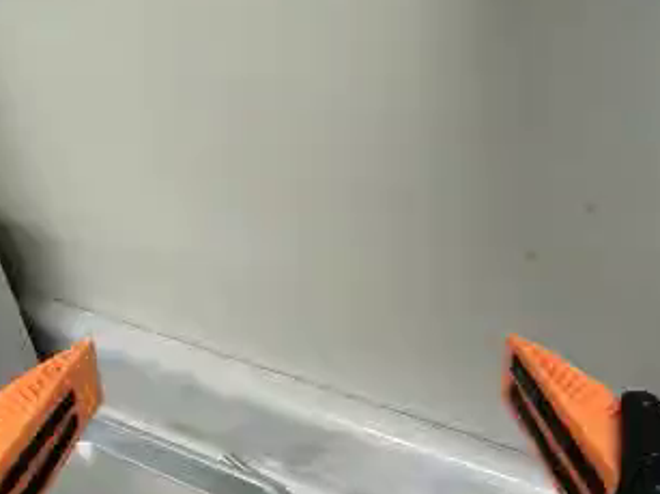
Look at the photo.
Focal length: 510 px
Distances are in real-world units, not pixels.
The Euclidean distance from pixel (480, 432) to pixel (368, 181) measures 0.216 m.
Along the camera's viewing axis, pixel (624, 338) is 0.312 m out.
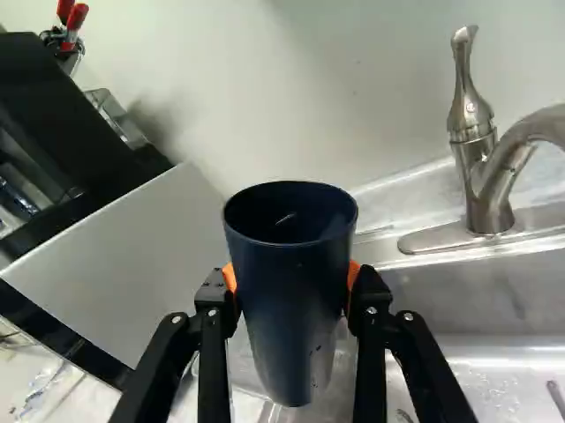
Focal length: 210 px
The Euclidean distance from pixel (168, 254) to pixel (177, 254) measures 0.018 m.
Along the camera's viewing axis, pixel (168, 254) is 0.390 m out.
